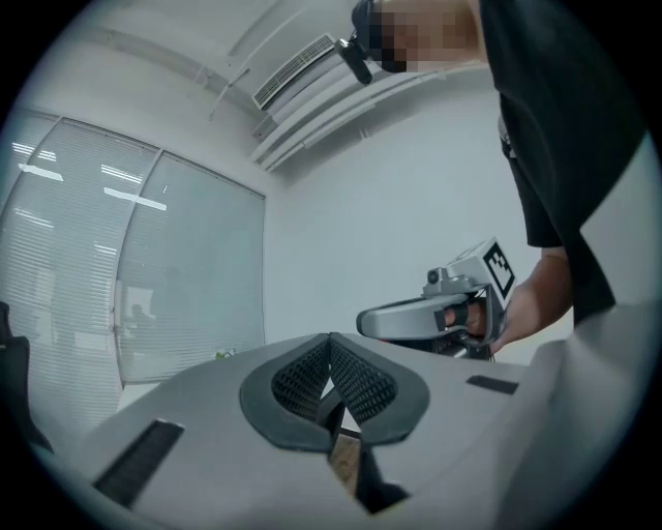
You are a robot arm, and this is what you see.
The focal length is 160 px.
Q: Is the camera closer to the spot at 352,374 than to the spot at 412,333?
A: yes
Q: What is the depth value of the spot at 383,378?
A: ~6.3 cm
Q: Estimate the distance between the camera and the spot at 451,307.
A: ~12.4 cm
Q: Measure how far the spot at 383,378 and the spot at 476,278 are from each other.
A: ~15.0 cm
